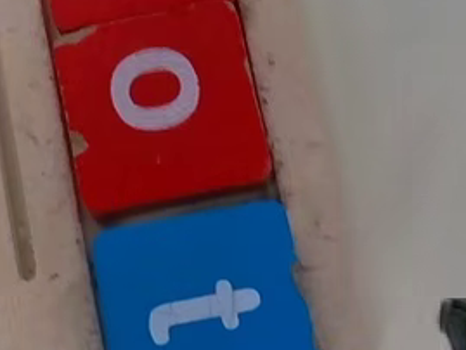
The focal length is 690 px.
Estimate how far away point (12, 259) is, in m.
0.111
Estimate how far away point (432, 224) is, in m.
0.122
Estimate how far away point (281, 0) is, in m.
0.115
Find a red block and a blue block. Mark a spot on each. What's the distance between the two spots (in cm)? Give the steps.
Red block: pixel (158, 90), depth: about 11.0 cm
Blue block: pixel (208, 330), depth: about 10.3 cm
Gap across the image: about 3.9 cm
Depth gap = 11.0 - 10.3 = 0.7 cm
Straight-line distance = sqrt(gap across the image^2 + depth gap^2) = sqrt(3.9^2 + 0.7^2) = 4.0 cm
